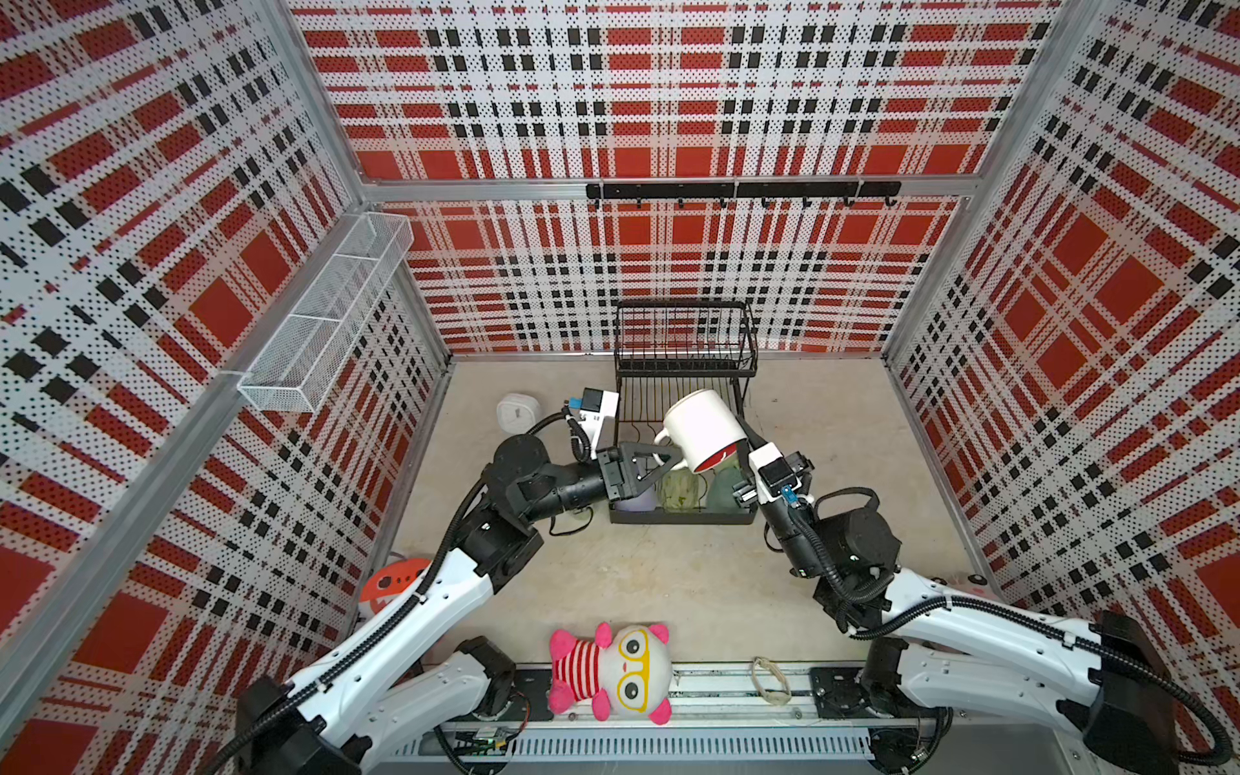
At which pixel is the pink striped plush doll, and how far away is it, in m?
(631, 673), 0.703 m
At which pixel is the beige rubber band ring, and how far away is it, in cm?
(775, 698), 73.0 cm
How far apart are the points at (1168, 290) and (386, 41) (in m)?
1.167
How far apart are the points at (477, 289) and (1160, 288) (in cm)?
119.5
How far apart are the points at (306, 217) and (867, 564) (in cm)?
97.3
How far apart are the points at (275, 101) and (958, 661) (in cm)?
124.6
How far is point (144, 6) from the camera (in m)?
0.541
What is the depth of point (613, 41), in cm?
74.3
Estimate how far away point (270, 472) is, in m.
0.711
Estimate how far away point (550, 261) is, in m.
1.069
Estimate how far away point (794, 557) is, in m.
0.558
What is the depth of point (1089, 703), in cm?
43.6
